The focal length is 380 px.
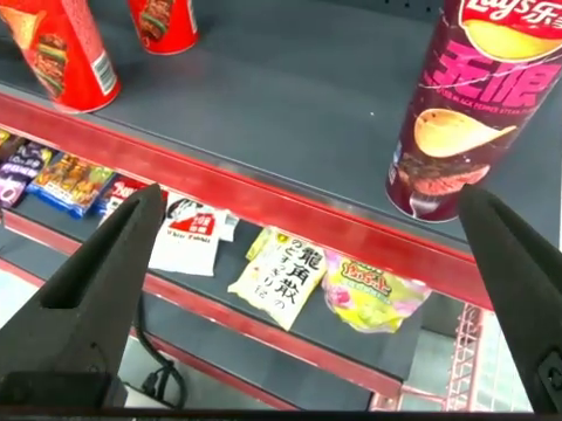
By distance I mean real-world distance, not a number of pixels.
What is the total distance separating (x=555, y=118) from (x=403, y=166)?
193mm

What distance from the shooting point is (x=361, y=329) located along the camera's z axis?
0.651m

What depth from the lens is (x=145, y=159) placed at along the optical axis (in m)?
0.344

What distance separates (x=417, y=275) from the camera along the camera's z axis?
0.296 meters

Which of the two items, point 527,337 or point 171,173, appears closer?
point 527,337

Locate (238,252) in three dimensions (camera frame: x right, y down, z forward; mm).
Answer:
(-84, 81, 742)

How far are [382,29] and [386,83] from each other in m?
0.110

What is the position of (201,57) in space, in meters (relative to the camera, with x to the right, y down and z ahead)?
(-0.086, -0.165, 0.411)

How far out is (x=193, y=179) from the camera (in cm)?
33.1

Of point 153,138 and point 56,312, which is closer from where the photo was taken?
point 56,312

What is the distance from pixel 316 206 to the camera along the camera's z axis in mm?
301

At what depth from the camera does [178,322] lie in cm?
108.1

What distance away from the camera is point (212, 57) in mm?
411

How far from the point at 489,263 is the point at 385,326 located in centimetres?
56.6

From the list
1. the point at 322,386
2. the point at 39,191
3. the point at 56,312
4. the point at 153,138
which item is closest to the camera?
the point at 56,312

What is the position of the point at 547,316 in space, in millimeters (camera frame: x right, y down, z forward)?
(57, 23, 82)

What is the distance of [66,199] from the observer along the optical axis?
0.784m

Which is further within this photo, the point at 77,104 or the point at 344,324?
the point at 344,324

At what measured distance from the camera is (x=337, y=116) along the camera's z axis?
1.170ft

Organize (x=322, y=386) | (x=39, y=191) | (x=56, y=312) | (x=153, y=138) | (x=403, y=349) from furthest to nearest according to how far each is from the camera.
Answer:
1. (x=322, y=386)
2. (x=39, y=191)
3. (x=403, y=349)
4. (x=153, y=138)
5. (x=56, y=312)

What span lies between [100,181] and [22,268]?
0.664m

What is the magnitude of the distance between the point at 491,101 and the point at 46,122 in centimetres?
38.3

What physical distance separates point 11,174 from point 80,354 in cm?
95.7
